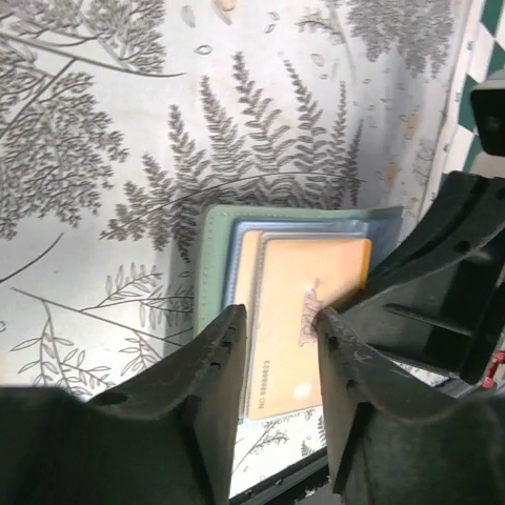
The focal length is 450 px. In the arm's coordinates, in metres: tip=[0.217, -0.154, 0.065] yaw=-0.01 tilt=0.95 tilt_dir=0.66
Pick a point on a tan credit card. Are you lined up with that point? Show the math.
Tan credit card: at (312, 270)
Going straight down, the gripper lands at: (190, 276)
Error right in the image ≈ 0.049 m
Error up in the image ≈ -0.006 m
Image right, in the arm's axes = (cos(yaw), sin(yaw)) = (cos(-0.01), sin(-0.01)) = (1.000, -0.010)
Image up, in the arm's axes = (-sin(yaw), cos(yaw)) = (0.010, 1.000)
Move = error right × image right + error up × image up = 0.049 × (1.000, -0.010) + (-0.006) × (0.010, 1.000) = (0.049, -0.006) m
Target = tip + move = (0.217, -0.154) + (0.049, -0.006) = (0.266, -0.160) m
Length of the move = √(0.049² + (-0.006)²) = 0.049 m
Lined up (within 0.02 m)? 0.049 ≥ 0.02, so no
